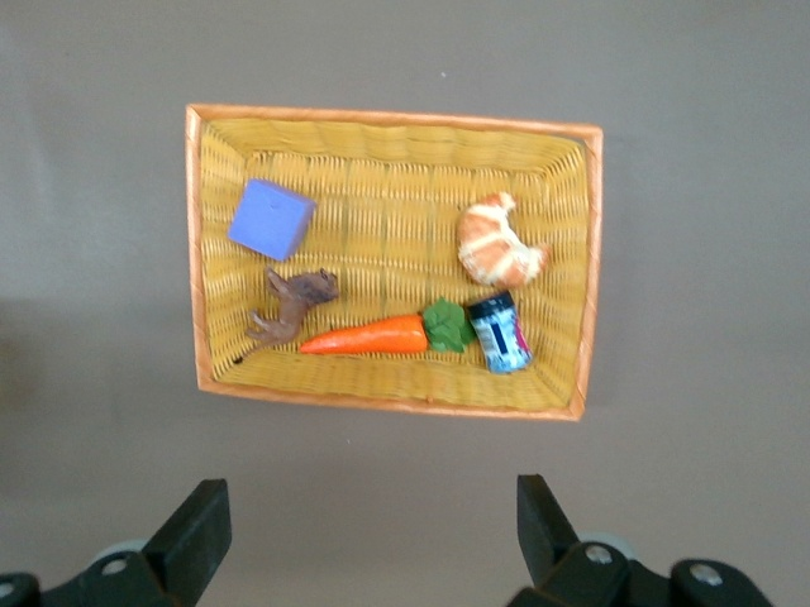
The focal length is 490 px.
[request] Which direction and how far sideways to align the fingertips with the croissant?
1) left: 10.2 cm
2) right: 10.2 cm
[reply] 2) right: 10.2 cm
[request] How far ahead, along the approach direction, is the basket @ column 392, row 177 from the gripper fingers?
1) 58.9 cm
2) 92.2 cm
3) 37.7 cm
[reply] 3) 37.7 cm
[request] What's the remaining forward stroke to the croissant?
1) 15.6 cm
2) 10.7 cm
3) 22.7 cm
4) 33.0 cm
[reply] 4) 33.0 cm
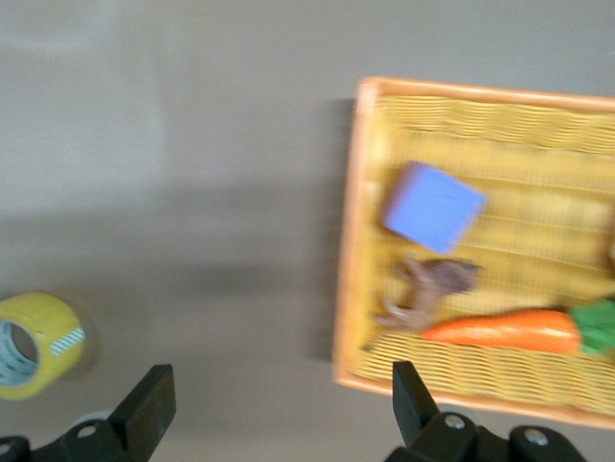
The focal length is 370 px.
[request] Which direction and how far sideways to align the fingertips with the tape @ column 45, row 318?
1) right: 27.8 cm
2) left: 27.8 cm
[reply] 2) left: 27.8 cm
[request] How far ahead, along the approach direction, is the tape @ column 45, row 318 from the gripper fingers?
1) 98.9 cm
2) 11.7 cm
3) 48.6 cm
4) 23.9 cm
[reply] 4) 23.9 cm
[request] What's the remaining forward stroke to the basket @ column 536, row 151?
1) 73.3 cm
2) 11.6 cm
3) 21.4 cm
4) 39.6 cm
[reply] 3) 21.4 cm
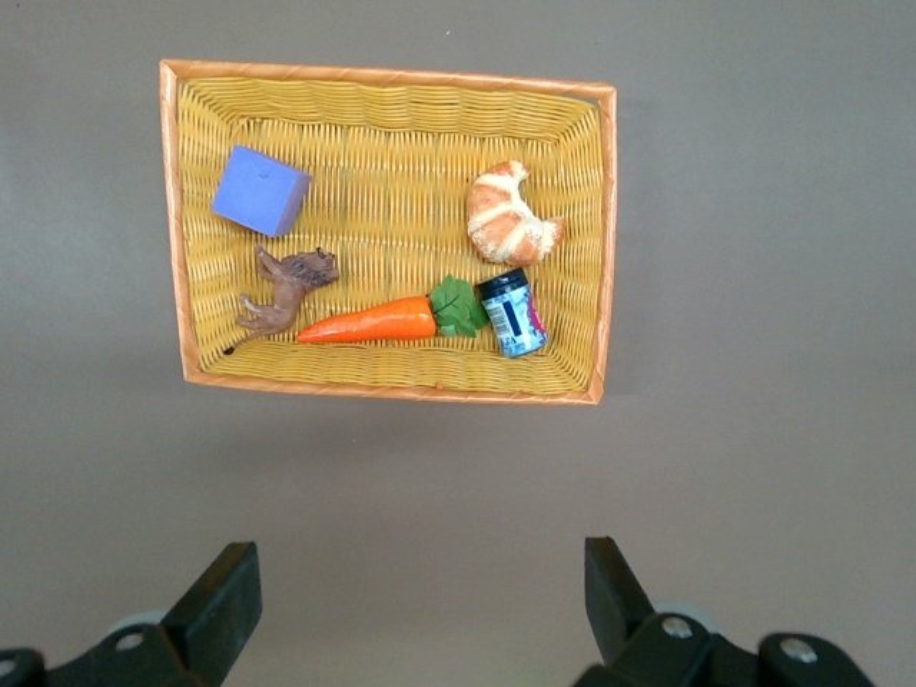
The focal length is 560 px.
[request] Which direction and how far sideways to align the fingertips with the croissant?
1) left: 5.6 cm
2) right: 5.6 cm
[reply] 2) right: 5.6 cm
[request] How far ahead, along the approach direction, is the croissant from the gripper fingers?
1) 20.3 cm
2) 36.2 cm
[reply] 2) 36.2 cm
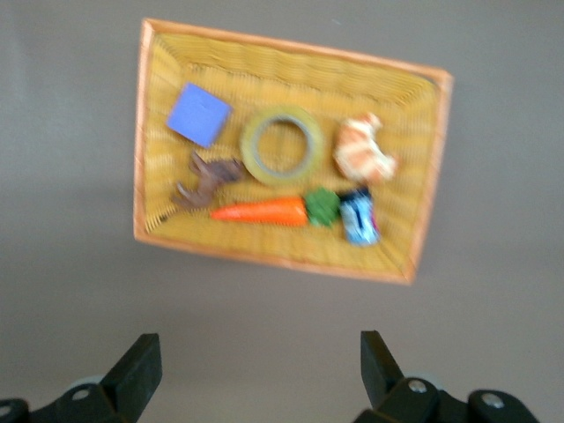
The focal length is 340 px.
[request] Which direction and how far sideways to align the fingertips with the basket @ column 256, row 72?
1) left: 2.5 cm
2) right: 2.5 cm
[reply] 1) left: 2.5 cm
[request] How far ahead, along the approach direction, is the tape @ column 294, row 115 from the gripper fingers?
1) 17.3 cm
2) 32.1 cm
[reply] 2) 32.1 cm
